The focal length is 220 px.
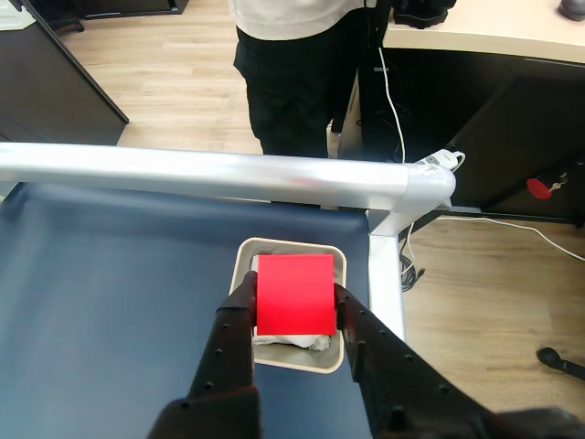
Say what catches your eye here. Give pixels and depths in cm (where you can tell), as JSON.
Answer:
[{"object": "silver rail", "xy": [228, 174], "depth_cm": 16.6}, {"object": "tan open-topped box", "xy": [335, 355]}, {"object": "red cube", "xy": [295, 294], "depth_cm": 11.4}, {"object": "person", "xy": [292, 63], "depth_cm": 46.2}]

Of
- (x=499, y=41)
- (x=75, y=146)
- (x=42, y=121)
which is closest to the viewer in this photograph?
(x=75, y=146)

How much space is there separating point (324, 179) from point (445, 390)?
125 millimetres

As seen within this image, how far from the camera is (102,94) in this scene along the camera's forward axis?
45.27 inches

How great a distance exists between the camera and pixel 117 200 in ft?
0.88

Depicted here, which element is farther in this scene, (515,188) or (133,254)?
(515,188)

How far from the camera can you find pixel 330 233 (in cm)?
24.1

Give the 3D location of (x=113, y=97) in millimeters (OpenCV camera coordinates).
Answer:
(-1113, -789, 1443)

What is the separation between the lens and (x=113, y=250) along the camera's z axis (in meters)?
0.25

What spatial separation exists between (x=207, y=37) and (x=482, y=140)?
1869 millimetres

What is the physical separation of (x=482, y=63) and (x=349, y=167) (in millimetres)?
526

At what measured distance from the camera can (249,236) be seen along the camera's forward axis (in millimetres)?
245

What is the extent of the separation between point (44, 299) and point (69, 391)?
9.7 cm

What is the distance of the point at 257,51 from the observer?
461 mm

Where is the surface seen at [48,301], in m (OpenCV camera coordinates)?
(-0.246, 0.085, 0.230)

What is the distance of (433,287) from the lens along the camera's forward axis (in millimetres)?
917

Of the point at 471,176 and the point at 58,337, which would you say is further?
the point at 471,176

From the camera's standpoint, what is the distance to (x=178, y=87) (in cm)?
145.0
